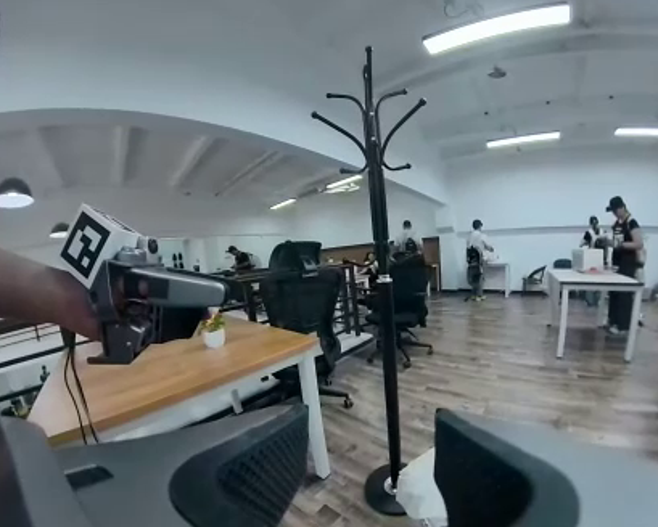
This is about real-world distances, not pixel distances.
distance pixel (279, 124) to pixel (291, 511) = 2.70 meters
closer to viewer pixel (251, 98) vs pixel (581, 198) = Pixel (251, 98)
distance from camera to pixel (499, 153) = 4.17 meters
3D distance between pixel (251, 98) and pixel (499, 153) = 4.81 meters
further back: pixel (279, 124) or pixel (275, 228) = Pixel (275, 228)
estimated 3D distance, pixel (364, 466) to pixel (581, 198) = 5.60 meters
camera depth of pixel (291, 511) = 0.75 meters
